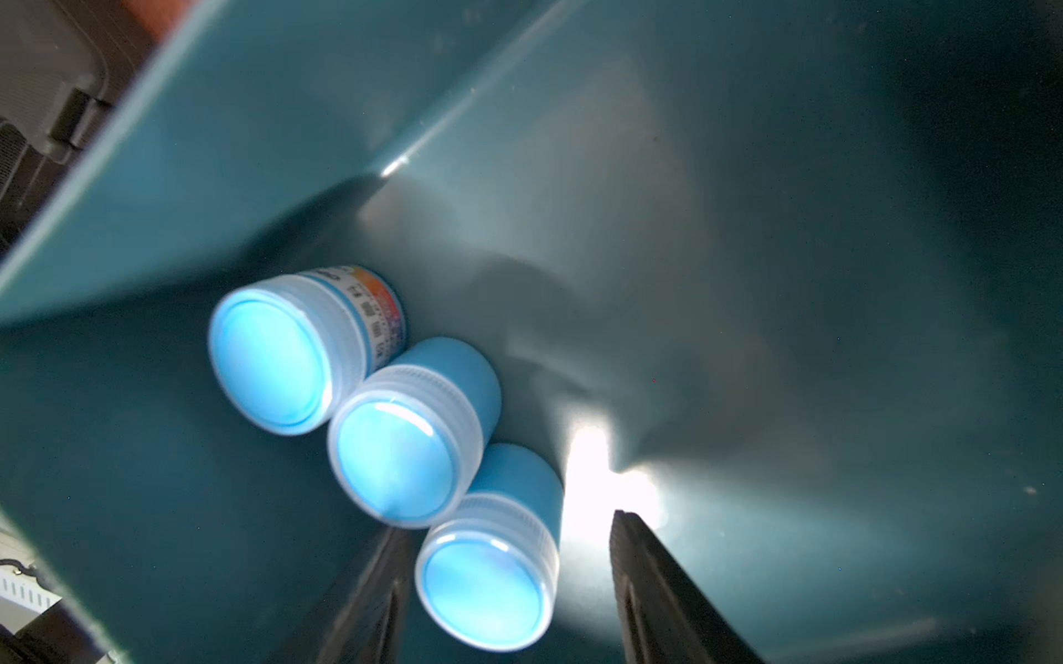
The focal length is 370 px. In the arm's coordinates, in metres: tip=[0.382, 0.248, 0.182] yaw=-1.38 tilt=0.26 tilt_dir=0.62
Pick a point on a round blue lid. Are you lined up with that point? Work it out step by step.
Round blue lid: at (488, 592)
Spot straight below the gripper: (515, 538)
Error right in the image ≈ -0.006 m
Error up in the image ≈ -0.009 m
Image right, in the arm's axes = (cos(yaw), sin(yaw)) = (cos(-1.38), sin(-1.38)) = (0.190, -0.982)
Image up, in the arm's axes = (-sin(yaw), cos(yaw)) = (0.982, 0.190)
Move = error right × image right + error up × image up = -0.006 × (0.190, -0.982) + (-0.009) × (0.982, 0.190) = (-0.010, 0.004) m
Target = tip + move = (0.382, 0.248) + (-0.010, 0.004) = (0.372, 0.252) m
Length of the move = √((-0.010)² + 0.004²) = 0.011 m
Lined up (within 0.02 m)? 0.011 < 0.02, so yes
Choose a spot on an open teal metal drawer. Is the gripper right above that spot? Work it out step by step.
Open teal metal drawer: at (748, 229)
Spot straight below the gripper: (515, 538)
Error right in the image ≈ 0.054 m
Error up in the image ≈ 0.072 m
Image right, in the arm's axes = (cos(yaw), sin(yaw)) = (cos(-1.38), sin(-1.38)) = (0.190, -0.982)
Image up, in the arm's axes = (-sin(yaw), cos(yaw)) = (0.982, 0.190)
Move = error right × image right + error up × image up = 0.054 × (0.190, -0.982) + 0.072 × (0.982, 0.190) = (0.081, -0.039) m
Target = tip + move = (0.382, 0.248) + (0.081, -0.039) = (0.463, 0.209) m
Length of the move = √(0.081² + (-0.039)²) = 0.090 m
Lined up (within 0.02 m)? 0.090 ≥ 0.02, so no
